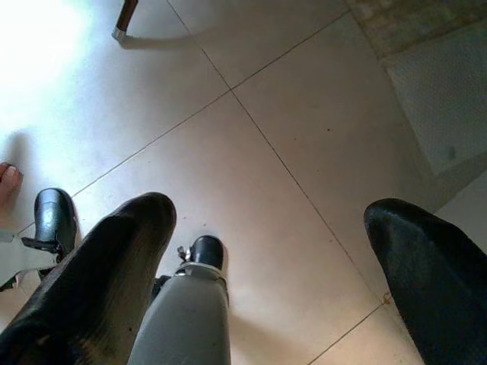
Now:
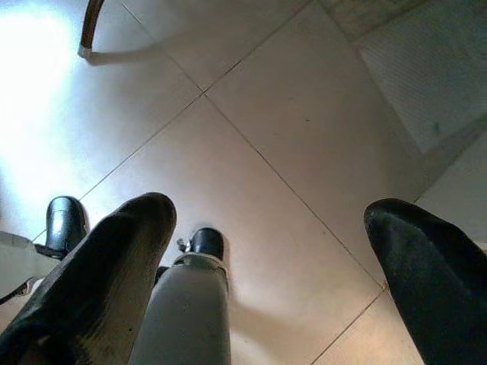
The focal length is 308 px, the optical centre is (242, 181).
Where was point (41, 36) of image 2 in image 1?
[77, 13]
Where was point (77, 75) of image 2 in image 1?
[108, 56]
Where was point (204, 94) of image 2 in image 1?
[231, 91]
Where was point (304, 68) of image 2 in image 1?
[332, 78]
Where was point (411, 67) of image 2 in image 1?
[434, 90]
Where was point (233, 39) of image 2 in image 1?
[266, 40]
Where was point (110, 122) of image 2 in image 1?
[135, 107]
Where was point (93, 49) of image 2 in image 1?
[128, 33]
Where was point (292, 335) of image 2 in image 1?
[288, 338]
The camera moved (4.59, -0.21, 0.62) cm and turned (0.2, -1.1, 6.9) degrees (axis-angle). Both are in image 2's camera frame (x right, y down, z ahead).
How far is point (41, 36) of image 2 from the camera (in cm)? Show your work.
In image 1: (77, 13)
Lens distortion: small
Corrected for the turn = (77, 13) rotated by (-0.2, 1.1, -6.9) degrees = (66, 37)
Parallax in x = 66 - 41 = 25 px
Pixels from centre = 66 - 242 = -176 px
Depth = (focal length * move right - pixels from centre * move ahead) / parallax = (308 * 4.59 - (-176) * 0.62) / 25 = (1413.72 - (-109.12)) / 25 = 1522.84 / 25 = 60.9 cm
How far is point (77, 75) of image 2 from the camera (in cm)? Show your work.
In image 1: (108, 56)
Lens distortion: small
Corrected for the turn = (108, 56) rotated by (-0.2, 1.1, -6.9) degrees = (101, 75)
Parallax in x = 101 - 77 = 24 px
Pixels from centre = 101 - 242 = -141 px
Depth = (focal length * move right - pixels from centre * move ahead) / parallax = (308 * 4.59 - (-141) * 0.62) / 24 = (1413.72 - (-87.42)) / 24 = 1501.14 / 24 = 62.5 cm
